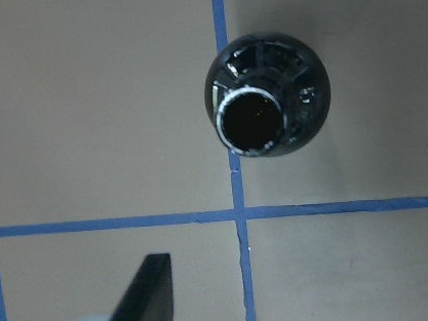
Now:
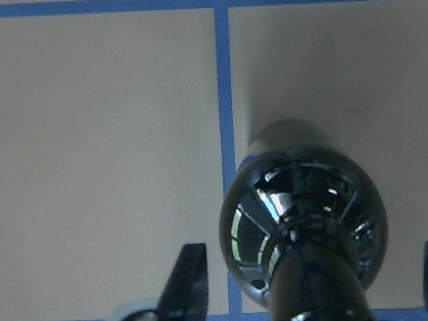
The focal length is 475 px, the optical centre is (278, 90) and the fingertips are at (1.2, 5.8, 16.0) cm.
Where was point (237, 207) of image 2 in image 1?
[214, 83]
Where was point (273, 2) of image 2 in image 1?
out of view
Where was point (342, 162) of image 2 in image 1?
[301, 46]
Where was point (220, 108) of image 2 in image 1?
[216, 35]
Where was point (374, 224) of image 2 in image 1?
[317, 90]
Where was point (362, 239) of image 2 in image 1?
[307, 99]
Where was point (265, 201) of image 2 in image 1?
[233, 70]
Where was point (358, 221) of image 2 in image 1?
[306, 85]
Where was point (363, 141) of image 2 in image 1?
[340, 58]
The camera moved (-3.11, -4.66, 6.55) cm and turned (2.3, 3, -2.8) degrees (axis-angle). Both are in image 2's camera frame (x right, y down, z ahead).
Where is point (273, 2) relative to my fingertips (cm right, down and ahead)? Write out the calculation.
Match in image 1: out of view, so can't triangulate
Depth by eye ≈ 34.7 cm
Right of the camera = (x - centre x) × depth / focal length = (273 - 278) × 34.7 / 475 = -0.4 cm
Down from the camera = (y - centre y) × depth / focal length = (2 - 90) × 34.7 / 475 = -6.4 cm
From the fingertips = (right, down, depth) - fingertips = (-0.4, -6.4, 34.7) - (1.2, 5.8, 16.0) = (-1.6, -12.2, 18.7) cm
Between the fingers? no
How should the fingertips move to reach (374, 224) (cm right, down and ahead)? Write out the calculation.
Match in image 1: (317, 90)
Lens distortion: small
Corrected for the turn = (317, 90) rotated by (-2.3, -3, 2.8) degrees = (292, 110)
Parallax in y = 110 - 224 = -114 px
Pixels from centre = 110 - 90 = 20 px
Depth = (focal length × move down - pixels from centre × move ahead) / parallax = (475 × (-4.66) - 20 × 6.55) / (-114) = (-2213.5 - 131) / (-114) = -2344.5 / (-114) = 20.6 cm
Right of the camera = (x - centre x) × depth / focal length = (374 - 278) × 20.6 / 475 = 4.2 cm
Down from the camera = (y - centre y) × depth / focal length = (224 - 90) × 20.6 / 475 = 5.8 cm
From the fingertips = (right, down, depth) - fingertips = (4.2, 5.8, 20.6) - (1.2, 5.8, 16.0) = (3.0, 0.0, 4.6) cm
Between the fingers? no
